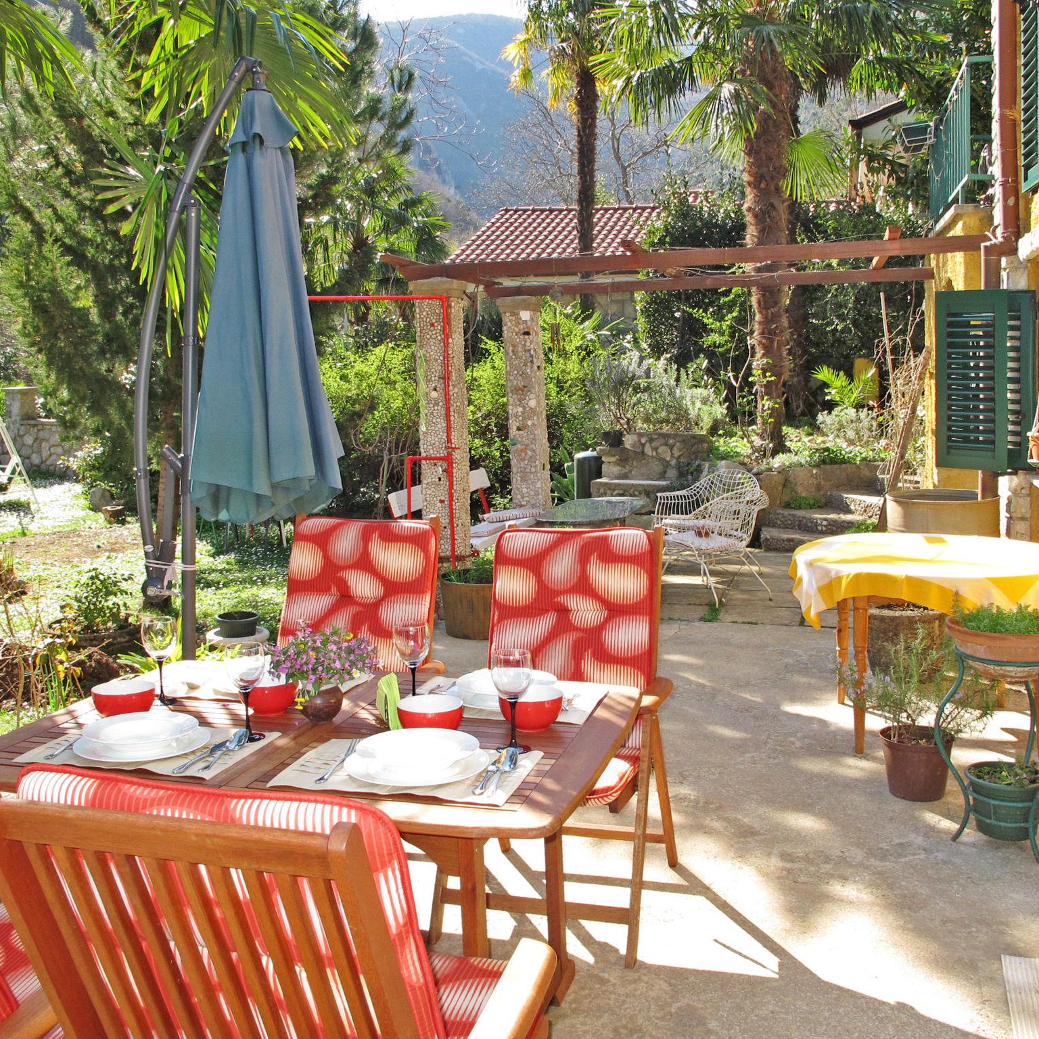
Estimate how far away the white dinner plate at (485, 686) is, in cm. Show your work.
Edge pixels: (456, 688), (557, 679)
Actual size ≈ 25.5 cm
Size in the image = √((557 − 456)² + (688 − 679)²) = 101 px
Focal length ≈ 1040 px
Depth = focal length × actual size ÷ size in the image = 1040 × 25.5 ÷ 101 = 262.6 cm
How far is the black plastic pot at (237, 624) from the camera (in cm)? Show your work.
Edge pixels: (216, 624), (259, 622)
Actual size ≈ 20.4 cm
Size in the image = √((259 − 216)² + (624 − 622)²) = 43 px
Depth = focal length × actual size ÷ size in the image = 1040 × 20.4 ÷ 43 = 493.4 cm
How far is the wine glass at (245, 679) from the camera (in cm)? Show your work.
Edge pixels: (236, 646), (264, 737)
Actual size ≈ 22.1 cm
Size in the image = √((264 − 236)² + (737 − 646)²) = 95 px
Depth = focal length × actual size ÷ size in the image = 1040 × 22.1 ÷ 95 = 241.9 cm
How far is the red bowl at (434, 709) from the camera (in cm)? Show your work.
Edge pixels: (397, 710), (462, 712)
Actual size ≈ 14.3 cm
Size in the image = √((462 − 397)² + (712 − 710)²) = 65 px
Depth = focal length × actual size ÷ size in the image = 1040 × 14.3 ÷ 65 = 228.8 cm
